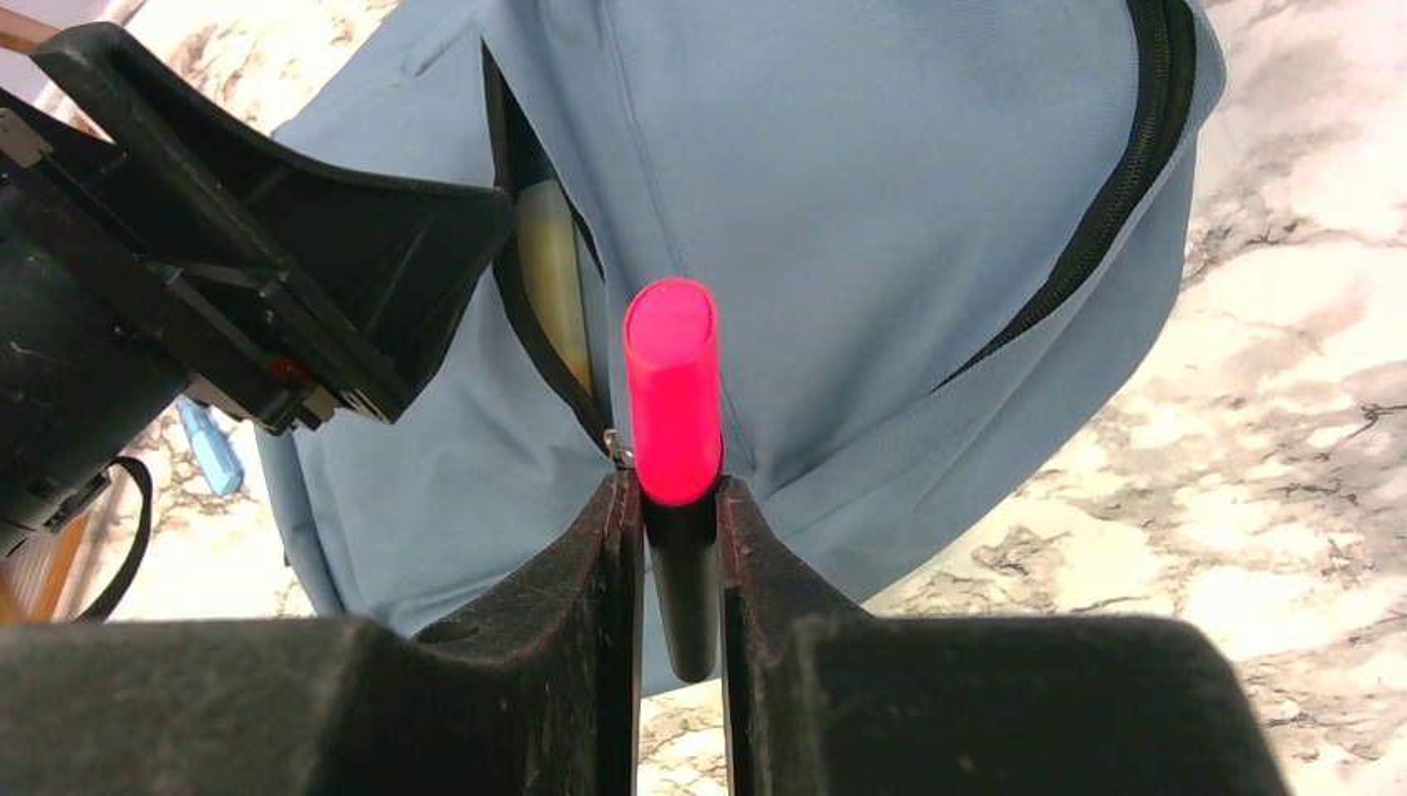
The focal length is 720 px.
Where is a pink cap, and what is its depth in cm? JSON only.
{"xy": [671, 319], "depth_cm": 12.2}
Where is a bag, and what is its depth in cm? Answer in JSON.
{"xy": [901, 166], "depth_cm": 25.7}
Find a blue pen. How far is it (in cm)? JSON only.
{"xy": [218, 456], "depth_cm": 50.0}
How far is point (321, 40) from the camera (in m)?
0.471
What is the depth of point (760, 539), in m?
0.106
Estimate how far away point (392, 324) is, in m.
0.196
